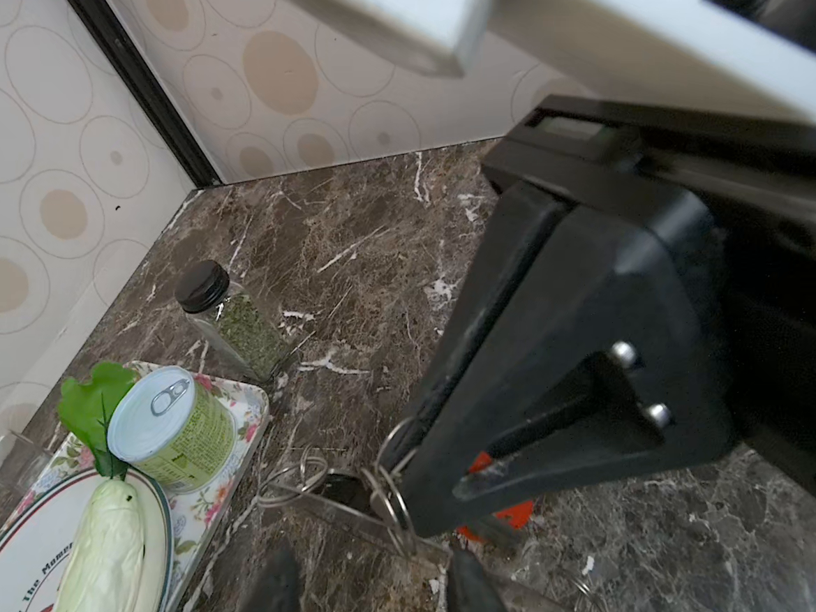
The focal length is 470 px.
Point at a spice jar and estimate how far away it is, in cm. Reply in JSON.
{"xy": [247, 338], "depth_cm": 39.3}
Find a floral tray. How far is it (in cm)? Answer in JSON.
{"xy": [196, 507], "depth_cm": 36.4}
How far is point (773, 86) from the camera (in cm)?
7.0
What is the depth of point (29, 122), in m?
0.557
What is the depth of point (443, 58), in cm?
6.5
